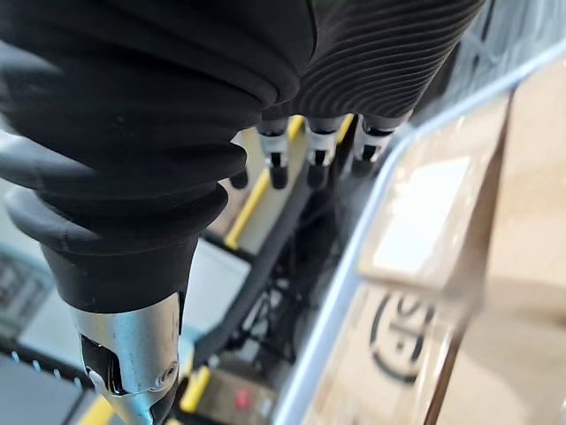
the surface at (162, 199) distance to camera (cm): 6
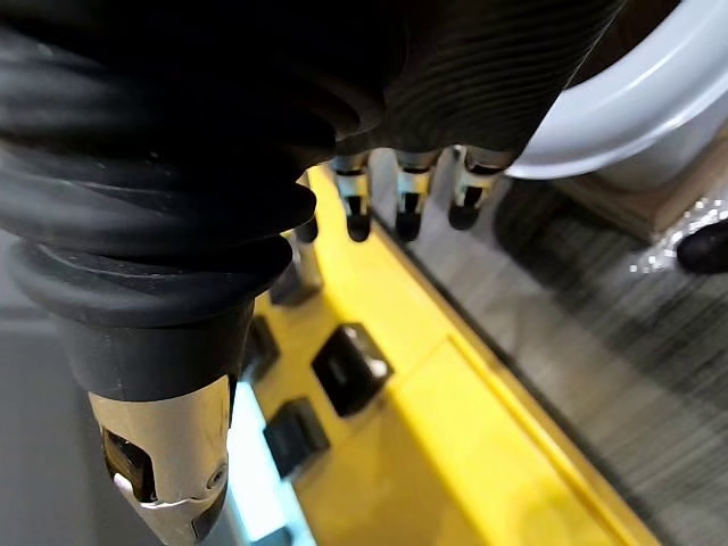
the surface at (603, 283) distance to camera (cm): 52
